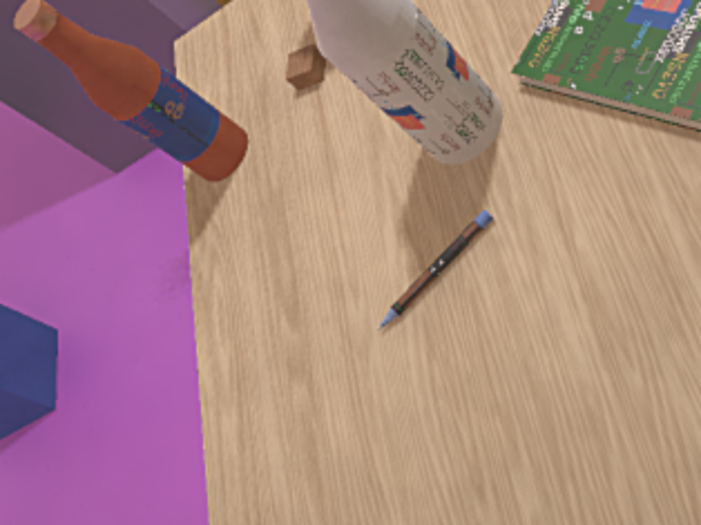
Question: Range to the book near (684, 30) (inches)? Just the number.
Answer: 25.7

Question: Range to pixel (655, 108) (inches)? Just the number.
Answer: 25.3

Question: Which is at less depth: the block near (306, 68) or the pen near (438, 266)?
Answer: pen

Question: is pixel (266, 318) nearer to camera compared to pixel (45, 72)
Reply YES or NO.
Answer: YES

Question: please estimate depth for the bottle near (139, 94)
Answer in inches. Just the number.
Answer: 31.8

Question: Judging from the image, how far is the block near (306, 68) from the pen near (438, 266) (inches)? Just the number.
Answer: 10.3

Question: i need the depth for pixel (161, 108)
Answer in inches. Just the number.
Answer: 32.5

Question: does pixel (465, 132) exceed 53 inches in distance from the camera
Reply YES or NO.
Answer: NO

